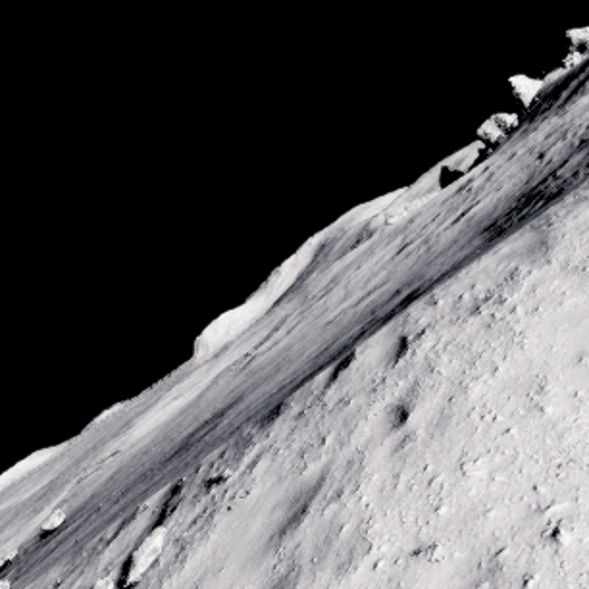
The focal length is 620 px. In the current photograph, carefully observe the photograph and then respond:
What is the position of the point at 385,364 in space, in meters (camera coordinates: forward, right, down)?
(7.35, 1.11, 0.89)

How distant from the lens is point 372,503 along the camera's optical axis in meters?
5.39

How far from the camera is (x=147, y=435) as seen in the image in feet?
70.8

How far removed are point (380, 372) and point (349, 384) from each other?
1.67ft

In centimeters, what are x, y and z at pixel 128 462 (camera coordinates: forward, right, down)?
(1877, -510, 529)

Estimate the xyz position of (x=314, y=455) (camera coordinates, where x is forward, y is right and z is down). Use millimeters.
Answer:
(6788, 233, 1846)

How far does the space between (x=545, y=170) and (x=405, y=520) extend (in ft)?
45.5

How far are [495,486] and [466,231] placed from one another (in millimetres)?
12067

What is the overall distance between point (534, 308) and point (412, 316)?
179cm

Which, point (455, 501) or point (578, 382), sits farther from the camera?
point (578, 382)

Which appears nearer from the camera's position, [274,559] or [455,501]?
[455,501]

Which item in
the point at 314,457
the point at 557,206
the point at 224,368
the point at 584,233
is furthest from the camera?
the point at 224,368

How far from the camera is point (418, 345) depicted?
7.18 metres

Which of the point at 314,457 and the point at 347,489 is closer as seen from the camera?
the point at 347,489

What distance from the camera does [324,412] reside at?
7.46 metres

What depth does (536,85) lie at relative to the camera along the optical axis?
2281 inches

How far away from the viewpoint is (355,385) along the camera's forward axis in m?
7.46

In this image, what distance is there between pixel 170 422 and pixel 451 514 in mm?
17698

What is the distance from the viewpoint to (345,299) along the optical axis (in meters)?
21.0

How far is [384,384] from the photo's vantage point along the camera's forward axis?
23.0 ft

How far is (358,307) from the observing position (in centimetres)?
1669

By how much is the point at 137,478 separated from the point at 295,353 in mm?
4991

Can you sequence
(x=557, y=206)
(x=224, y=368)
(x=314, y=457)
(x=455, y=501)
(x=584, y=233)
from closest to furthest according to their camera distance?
(x=455, y=501) → (x=314, y=457) → (x=584, y=233) → (x=557, y=206) → (x=224, y=368)
